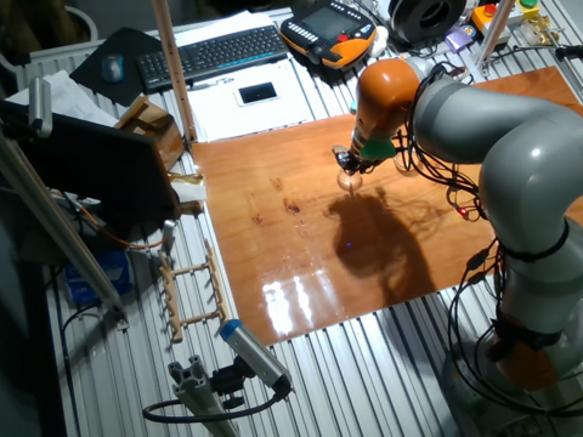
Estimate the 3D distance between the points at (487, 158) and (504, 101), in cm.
13.5
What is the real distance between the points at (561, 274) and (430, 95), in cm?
35.9
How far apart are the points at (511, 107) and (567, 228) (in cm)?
20.5
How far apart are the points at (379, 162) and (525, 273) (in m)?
0.594
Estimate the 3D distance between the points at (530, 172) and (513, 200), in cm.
4.4
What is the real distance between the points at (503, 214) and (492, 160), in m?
0.077
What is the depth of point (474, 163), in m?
0.920
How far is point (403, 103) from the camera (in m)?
1.039
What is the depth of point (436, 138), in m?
0.911
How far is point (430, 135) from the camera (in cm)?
91.9
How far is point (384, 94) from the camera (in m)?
1.021
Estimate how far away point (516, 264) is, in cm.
87.9
